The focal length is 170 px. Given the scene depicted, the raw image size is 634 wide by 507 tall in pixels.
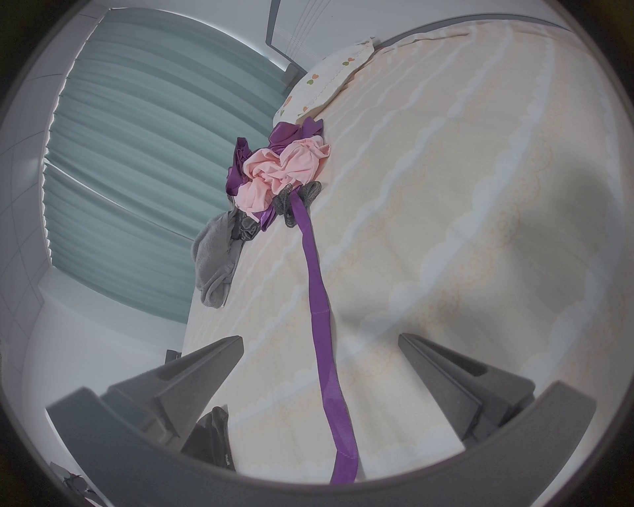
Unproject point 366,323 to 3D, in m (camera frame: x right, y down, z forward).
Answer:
(0.033, 0.046, 0.105)

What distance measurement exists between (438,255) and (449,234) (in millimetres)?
15

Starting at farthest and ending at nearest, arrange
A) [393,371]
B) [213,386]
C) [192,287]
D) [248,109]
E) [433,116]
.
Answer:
[192,287] > [248,109] > [433,116] > [393,371] > [213,386]

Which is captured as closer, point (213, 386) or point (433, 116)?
point (213, 386)

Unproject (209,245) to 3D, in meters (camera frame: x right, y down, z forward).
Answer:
(-0.263, -0.020, 0.379)

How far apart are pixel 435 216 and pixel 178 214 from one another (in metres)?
1.841

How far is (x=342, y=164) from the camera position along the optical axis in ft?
0.664

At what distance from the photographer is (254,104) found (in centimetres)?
99.7

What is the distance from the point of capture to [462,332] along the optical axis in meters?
0.062

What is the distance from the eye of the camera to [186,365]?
0.162 ft

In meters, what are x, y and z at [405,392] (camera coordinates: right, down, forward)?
(0.047, 0.074, 0.069)

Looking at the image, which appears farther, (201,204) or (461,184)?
(201,204)

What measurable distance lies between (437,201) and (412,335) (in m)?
0.084

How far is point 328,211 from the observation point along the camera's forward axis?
0.187m

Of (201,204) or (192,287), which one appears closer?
(201,204)

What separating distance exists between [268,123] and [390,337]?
5.080 ft

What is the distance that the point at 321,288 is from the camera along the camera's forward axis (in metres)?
0.149

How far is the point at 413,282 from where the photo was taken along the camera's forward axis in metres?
0.092

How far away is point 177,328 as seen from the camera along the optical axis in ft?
6.580

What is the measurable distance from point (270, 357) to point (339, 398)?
0.331 ft

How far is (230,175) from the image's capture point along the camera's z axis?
1.009 feet

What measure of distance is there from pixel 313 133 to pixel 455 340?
37.4cm

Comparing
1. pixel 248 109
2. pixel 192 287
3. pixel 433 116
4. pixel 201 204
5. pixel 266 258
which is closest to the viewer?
pixel 433 116
